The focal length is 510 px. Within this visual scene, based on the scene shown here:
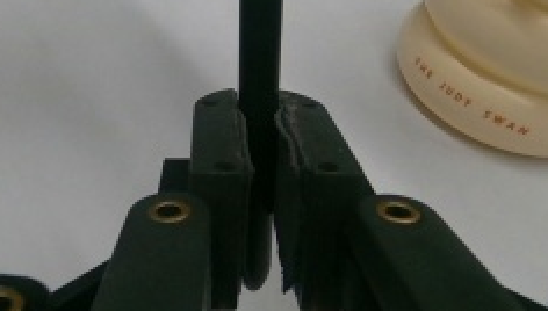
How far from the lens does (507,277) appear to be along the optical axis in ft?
0.604

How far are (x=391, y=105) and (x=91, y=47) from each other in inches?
5.49

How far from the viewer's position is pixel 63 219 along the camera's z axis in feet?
0.536

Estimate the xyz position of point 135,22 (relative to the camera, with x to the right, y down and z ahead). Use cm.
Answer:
(-6.9, -6.6, 24.1)

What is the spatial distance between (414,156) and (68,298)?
17.5 cm

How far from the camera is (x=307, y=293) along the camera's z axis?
0.083 m

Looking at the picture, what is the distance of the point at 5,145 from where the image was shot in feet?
0.584

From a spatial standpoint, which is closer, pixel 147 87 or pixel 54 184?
pixel 54 184

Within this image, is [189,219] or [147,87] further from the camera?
[147,87]

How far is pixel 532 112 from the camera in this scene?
0.203 meters

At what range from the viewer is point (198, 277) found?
6.0 cm

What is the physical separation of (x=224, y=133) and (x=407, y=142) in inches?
5.75

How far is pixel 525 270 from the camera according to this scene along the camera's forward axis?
7.39 inches

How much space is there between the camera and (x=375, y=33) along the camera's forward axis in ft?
0.898

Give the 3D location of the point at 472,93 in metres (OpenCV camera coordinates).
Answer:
(0.078, -0.025, 0.209)

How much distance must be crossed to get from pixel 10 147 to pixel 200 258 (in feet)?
0.478

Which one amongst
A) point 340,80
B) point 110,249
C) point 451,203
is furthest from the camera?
point 340,80

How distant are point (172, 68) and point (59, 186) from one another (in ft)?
0.259

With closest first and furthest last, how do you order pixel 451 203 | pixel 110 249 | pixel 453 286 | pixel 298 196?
1. pixel 453 286
2. pixel 298 196
3. pixel 110 249
4. pixel 451 203

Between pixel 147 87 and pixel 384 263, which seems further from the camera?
pixel 147 87

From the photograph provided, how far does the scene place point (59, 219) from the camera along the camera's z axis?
0.163m

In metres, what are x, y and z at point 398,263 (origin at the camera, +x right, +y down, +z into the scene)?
(0.015, 0.013, 0.064)
